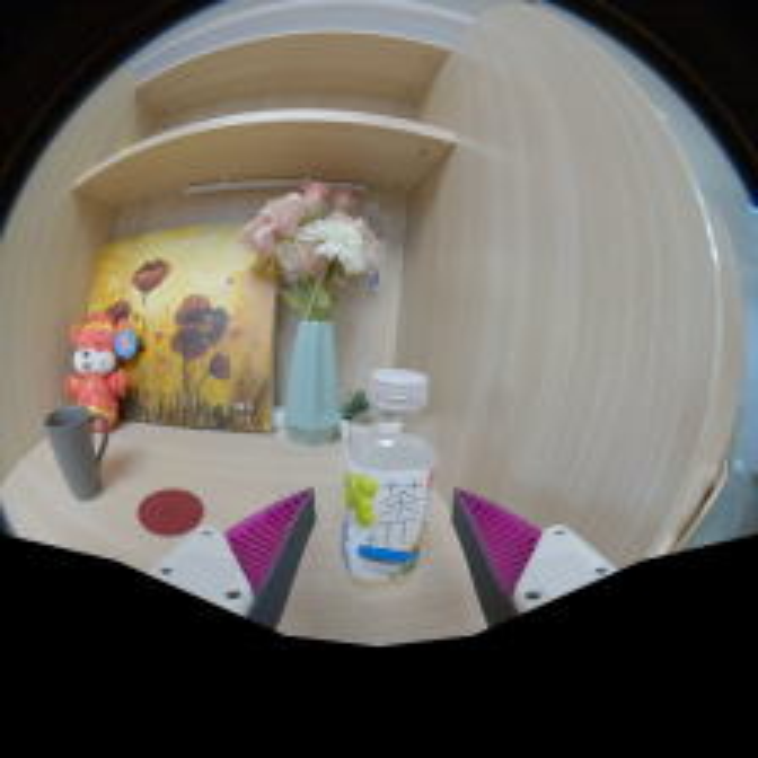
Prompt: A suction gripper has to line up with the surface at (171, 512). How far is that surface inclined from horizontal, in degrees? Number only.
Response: 0

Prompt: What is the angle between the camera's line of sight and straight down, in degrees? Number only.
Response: 79

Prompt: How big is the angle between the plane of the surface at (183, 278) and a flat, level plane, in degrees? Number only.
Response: 77

